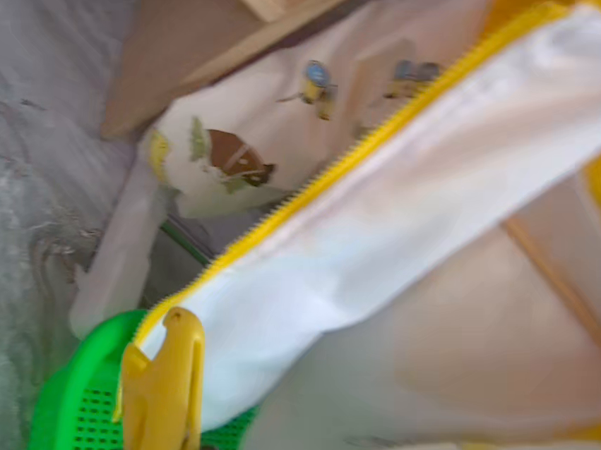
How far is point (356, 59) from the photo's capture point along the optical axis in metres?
0.30

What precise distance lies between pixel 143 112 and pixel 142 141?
0.08 meters

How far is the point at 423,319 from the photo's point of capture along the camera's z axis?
280 mm

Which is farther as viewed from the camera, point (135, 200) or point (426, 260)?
point (135, 200)

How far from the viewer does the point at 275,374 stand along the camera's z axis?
0.962ft

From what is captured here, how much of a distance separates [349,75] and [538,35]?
0.375 ft

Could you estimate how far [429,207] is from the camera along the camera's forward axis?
228mm

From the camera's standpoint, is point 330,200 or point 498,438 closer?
point 330,200

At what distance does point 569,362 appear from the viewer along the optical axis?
27.1 cm

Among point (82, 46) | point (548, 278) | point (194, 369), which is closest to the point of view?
point (194, 369)

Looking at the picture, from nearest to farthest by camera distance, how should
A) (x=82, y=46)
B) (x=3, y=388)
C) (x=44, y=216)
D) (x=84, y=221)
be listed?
(x=3, y=388) → (x=44, y=216) → (x=84, y=221) → (x=82, y=46)

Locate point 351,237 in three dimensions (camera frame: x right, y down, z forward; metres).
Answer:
(0.020, 0.005, 0.235)

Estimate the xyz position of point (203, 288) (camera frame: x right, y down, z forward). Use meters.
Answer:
(-0.051, 0.030, 0.240)

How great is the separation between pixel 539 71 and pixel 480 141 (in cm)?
3.0

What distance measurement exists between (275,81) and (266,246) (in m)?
0.13

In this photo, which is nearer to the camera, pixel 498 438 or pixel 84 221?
pixel 498 438

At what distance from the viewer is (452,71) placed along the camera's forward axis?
0.21 metres

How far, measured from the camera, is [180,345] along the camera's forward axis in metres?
0.11

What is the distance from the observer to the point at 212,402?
11.46 inches

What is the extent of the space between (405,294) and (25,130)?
0.999 ft

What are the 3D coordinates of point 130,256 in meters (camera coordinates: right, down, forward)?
(-0.138, 0.024, 0.368)

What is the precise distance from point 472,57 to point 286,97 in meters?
0.13

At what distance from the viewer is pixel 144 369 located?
0.11 metres
